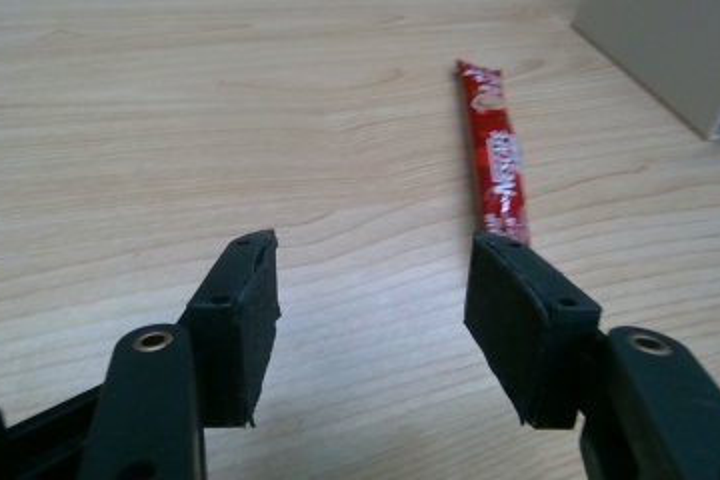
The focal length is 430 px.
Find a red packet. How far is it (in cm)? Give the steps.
Position in the image: (495, 147)
Edges: (473, 154), (519, 148)
Span in pixels = √((519 − 473)² + (154 − 148)²) = 46 px
Actual span ≈ 2.0 cm
Distance from the camera = focal length × actual span ÷ span in pixels = 430 × 2.0 ÷ 46 = 18.7 cm
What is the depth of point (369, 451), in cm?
12.0
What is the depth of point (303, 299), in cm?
14.7
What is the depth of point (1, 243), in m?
0.15
